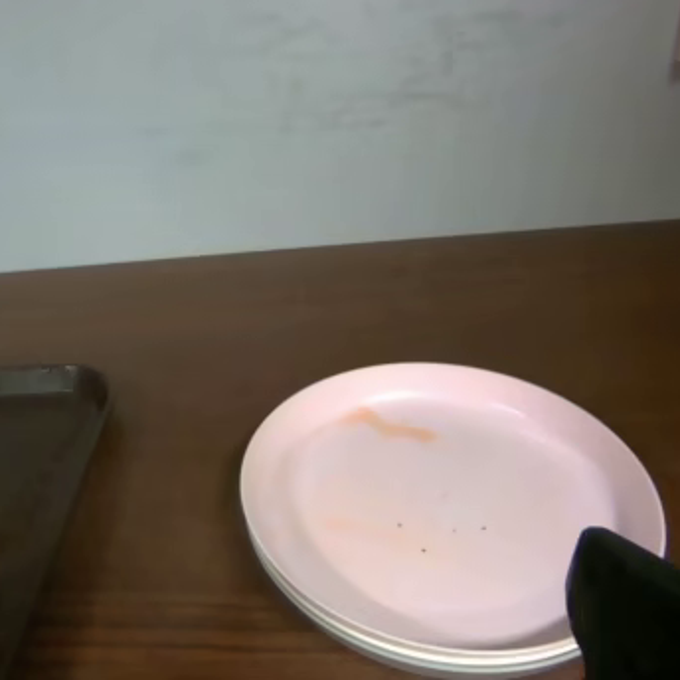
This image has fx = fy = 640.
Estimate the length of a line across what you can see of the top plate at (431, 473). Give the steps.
Real size ≈ 18.5 cm
Edge pixels: (241, 477), (665, 537)
Size in pixels = √((665 − 241)² + (537 − 477)²) = 428 px
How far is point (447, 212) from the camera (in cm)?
60.3
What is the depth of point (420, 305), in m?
0.503
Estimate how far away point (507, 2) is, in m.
0.513
